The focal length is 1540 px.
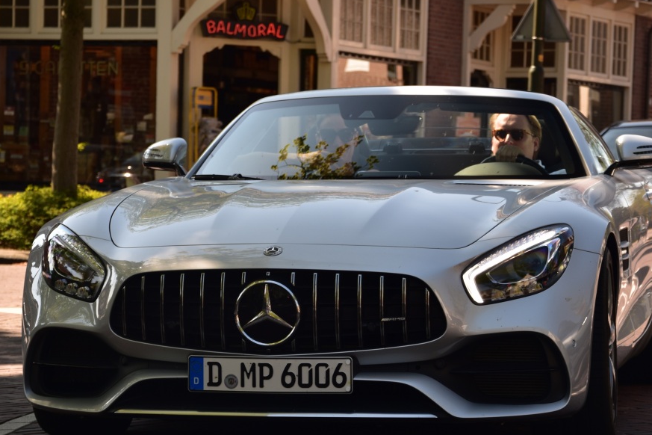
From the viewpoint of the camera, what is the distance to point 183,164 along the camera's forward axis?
24.8 feet

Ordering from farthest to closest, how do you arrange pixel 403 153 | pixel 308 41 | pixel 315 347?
pixel 308 41 > pixel 403 153 > pixel 315 347

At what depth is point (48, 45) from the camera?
2343 cm

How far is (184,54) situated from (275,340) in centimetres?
1782

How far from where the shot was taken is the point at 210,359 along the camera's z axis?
5336 mm

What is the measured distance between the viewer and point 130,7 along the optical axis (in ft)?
74.9

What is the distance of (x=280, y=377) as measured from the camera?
527cm

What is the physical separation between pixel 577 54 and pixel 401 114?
75.5 feet

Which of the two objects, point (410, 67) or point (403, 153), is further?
point (410, 67)

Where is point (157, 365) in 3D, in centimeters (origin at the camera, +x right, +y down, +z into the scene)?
(-59, 52, 543)

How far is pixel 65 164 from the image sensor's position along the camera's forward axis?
18.8 meters

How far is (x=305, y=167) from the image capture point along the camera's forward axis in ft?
22.1

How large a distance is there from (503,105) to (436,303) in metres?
2.08

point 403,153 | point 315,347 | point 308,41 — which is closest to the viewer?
point 315,347

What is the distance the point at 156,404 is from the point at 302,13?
18706mm

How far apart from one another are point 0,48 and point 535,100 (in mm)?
17636

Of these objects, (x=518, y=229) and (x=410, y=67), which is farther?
(x=410, y=67)

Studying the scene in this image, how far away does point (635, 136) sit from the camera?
7452mm

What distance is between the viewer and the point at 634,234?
6.81m

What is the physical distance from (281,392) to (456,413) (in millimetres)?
604

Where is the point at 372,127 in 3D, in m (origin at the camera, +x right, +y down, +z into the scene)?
(0.21, -0.41, 6.94)

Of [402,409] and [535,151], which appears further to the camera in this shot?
[535,151]

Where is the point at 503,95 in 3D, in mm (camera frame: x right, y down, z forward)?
(827, -571, 7207)
